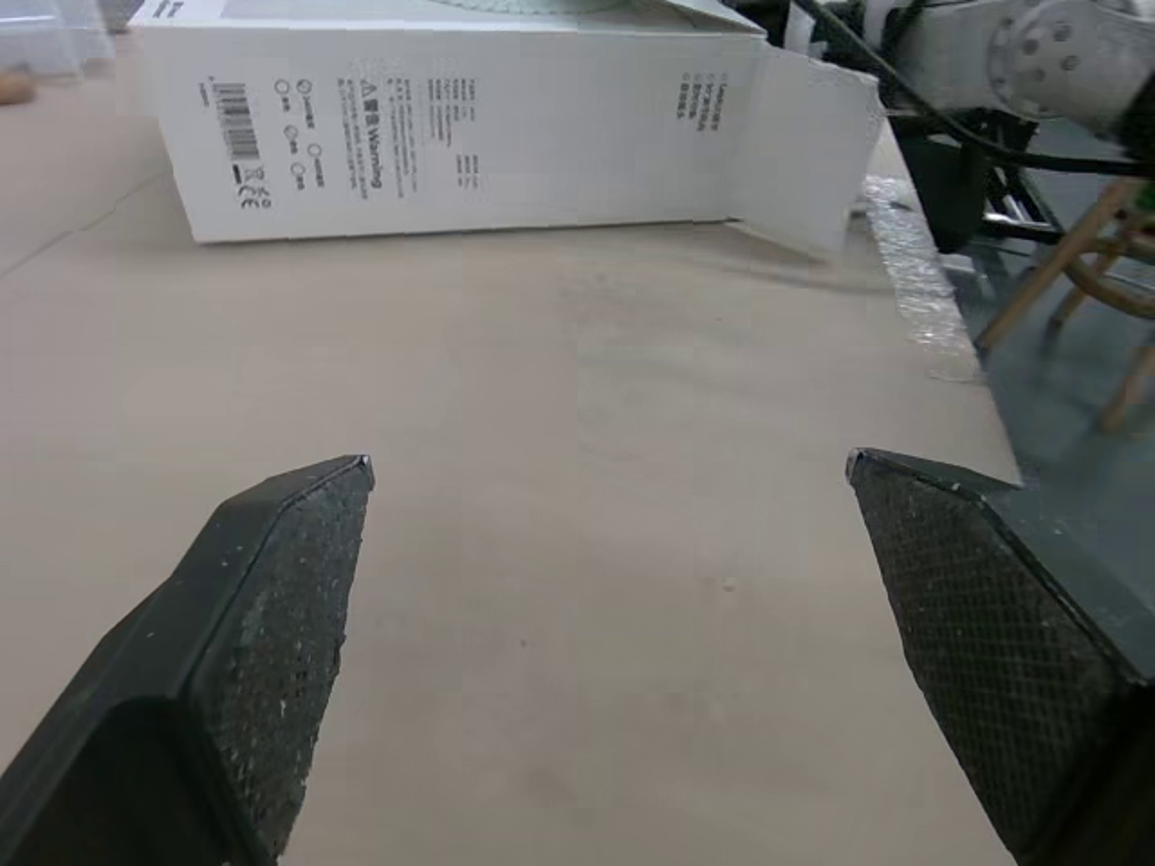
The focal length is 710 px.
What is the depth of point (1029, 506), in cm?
7.2
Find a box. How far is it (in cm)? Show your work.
Pixel: (471, 127)
Endpoints: (159, 113), (877, 130)
Apparent span = sqrt((877 - 159)^2 + (130 - 113)^2) = 718 px
True span ≈ 29.1 cm
Depth = focal length * true span / apparent span = 710 * 29.1 / 718 = 28.8 cm
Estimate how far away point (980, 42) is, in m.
0.296
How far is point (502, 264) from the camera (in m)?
0.317
